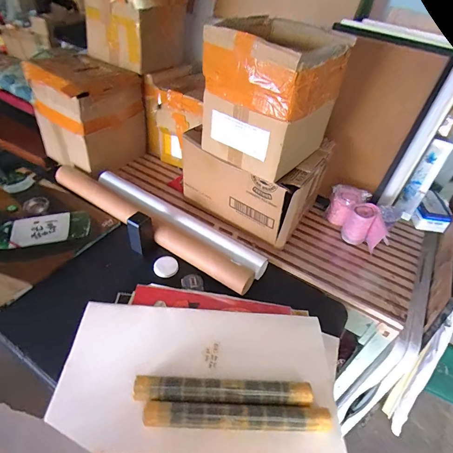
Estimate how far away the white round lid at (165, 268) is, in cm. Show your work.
Edges: (153, 267), (178, 267)
Actual size: about 7.7 cm
Size in pixels = 178 - 153 = 25 px
Focal length: about 310 px
Distance from the camera = focal length * actual size / size in pixels = 310 * 7.7 / 25 = 95.5 cm
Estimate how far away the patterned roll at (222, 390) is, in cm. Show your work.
Edges: (133, 388), (313, 393)
Actual size: about 37.5 cm
Size in pixels = sqrt((313 - 133)^2 + (393 - 388)^2) = 180 px
Distance from the camera = focal length * actual size / size in pixels = 310 * 37.5 / 180 = 64.6 cm
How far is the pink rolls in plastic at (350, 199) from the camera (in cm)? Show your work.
Edges: (352, 186), (340, 226)
Actual size: about 14.5 cm
Size in pixels = sqrt((352 - 340)^2 + (226 - 186)^2) = 42 px
Distance from the camera = focal length * actual size / size in pixels = 310 * 14.5 / 42 = 107.0 cm
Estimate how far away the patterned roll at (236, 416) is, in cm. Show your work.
Edges: (143, 414), (331, 419)
Actual size: about 37.8 cm
Size in pixels = sqrt((331 - 143)^2 + (419 - 414)^2) = 188 px
Distance from the camera = focal length * actual size / size in pixels = 310 * 37.8 / 188 = 62.3 cm
